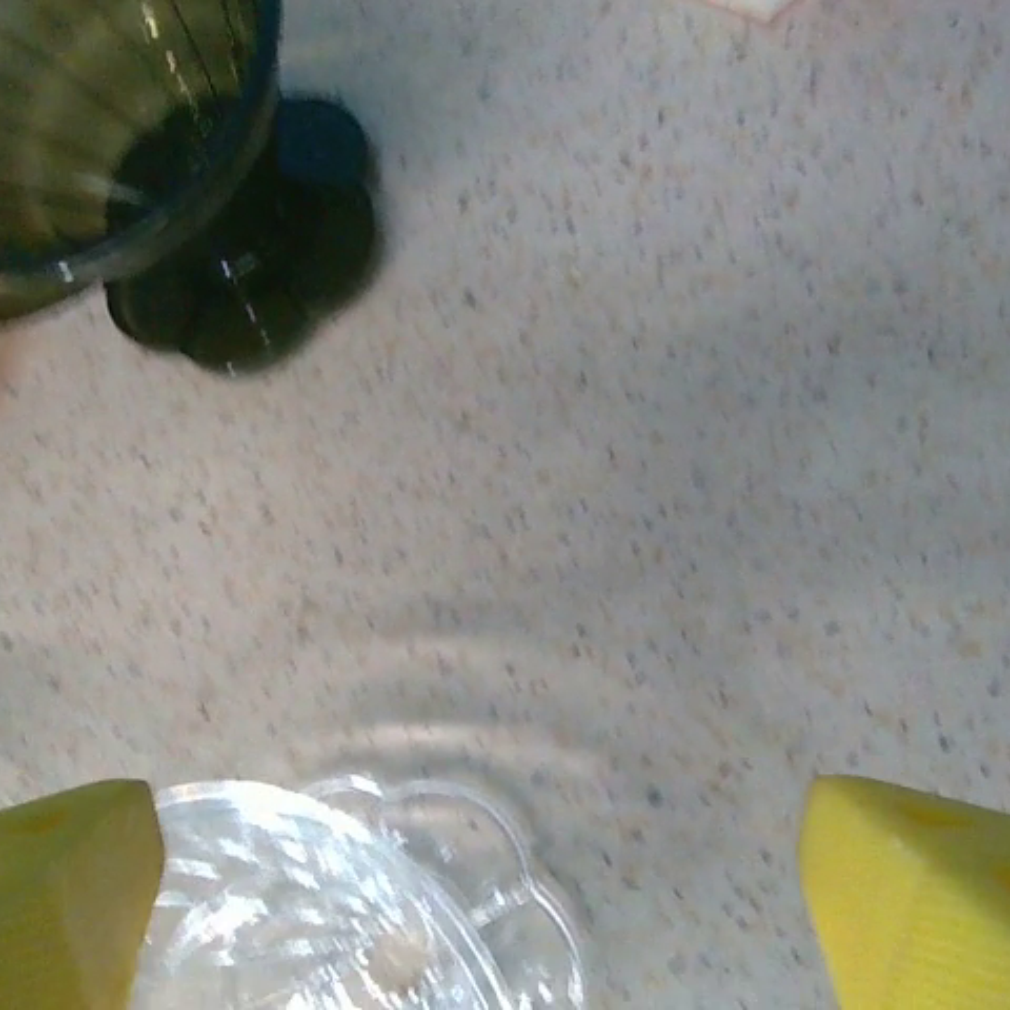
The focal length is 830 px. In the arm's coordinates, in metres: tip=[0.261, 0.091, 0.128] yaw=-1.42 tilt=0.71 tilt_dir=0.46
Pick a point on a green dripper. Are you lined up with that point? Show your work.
Green dripper: pixel (106, 148)
Spot straight below the gripper: (600, 748)
Gap right in the picture ≈ -0.129 m
Gap up in the picture ≈ 0.167 m
Picture right, in the arm's axes = (cos(yaw), sin(yaw)) = (cos(-1.42), sin(-1.42)) = (0.150, -0.989)
Picture up, in the arm's axes = (-sin(yaw), cos(yaw)) = (0.989, 0.150)
Move = gap right × picture right + gap up × picture up = -0.129 × (0.150, -0.989) + 0.167 × (0.989, 0.150) = (0.146, 0.153) m
New position = tip + move = (0.261, 0.091) + (0.146, 0.153) = (0.407, 0.244) m
Distance to move = √(0.146² + 0.153²) = 0.211 m
Lined up (within 0.02 m)? 0.211 ≥ 0.02, so no
